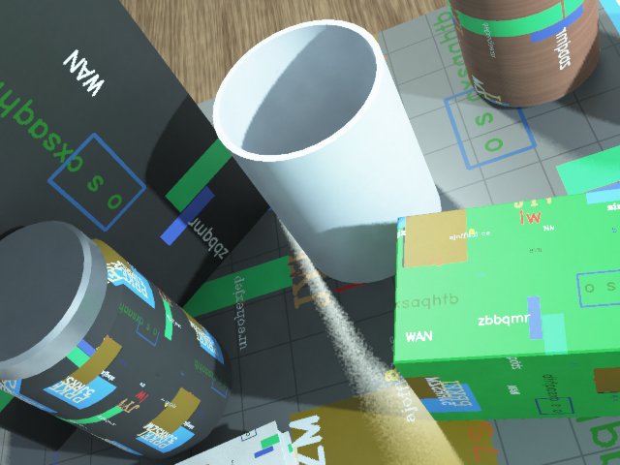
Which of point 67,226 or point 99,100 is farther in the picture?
point 99,100

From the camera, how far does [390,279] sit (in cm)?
37.6

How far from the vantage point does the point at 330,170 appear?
302mm

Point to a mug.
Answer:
[340,172]

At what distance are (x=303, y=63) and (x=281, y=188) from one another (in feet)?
0.249

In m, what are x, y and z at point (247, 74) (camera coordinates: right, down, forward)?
(-0.030, -0.076, 0.343)

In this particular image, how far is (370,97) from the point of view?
0.968 ft

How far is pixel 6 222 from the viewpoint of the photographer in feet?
1.031

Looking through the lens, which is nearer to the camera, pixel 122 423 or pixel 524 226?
pixel 524 226

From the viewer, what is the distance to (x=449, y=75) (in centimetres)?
43.6

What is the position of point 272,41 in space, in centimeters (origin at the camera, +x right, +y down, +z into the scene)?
(-1.8, -9.1, 33.9)

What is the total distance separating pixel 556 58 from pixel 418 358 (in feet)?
0.621

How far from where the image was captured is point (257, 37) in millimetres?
1821

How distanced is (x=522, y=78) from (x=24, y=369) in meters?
0.280

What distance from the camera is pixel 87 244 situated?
0.951ft

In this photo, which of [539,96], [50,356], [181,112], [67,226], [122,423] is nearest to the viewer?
[50,356]

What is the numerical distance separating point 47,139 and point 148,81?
5.4cm

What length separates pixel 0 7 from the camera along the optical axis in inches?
10.77
